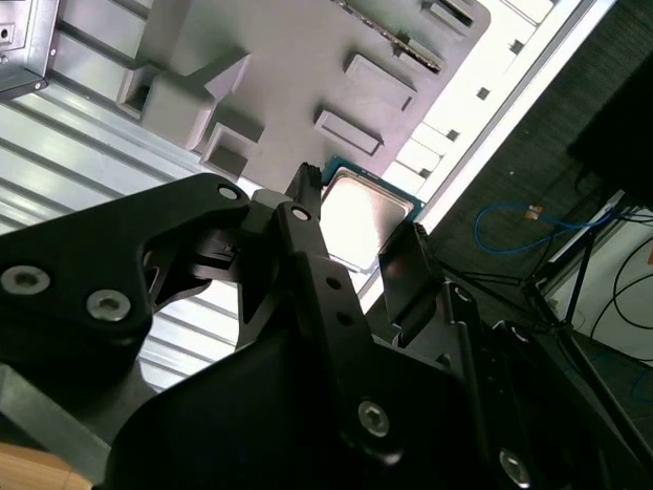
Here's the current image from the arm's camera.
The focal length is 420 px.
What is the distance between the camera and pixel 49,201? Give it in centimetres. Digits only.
38.8

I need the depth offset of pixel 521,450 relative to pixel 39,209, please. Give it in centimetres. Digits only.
-32.1

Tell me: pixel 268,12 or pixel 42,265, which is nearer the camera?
pixel 42,265

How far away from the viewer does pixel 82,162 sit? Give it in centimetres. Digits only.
36.7

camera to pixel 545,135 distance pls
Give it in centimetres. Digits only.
118.8

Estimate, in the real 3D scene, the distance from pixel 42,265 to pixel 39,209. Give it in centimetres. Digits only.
40.1

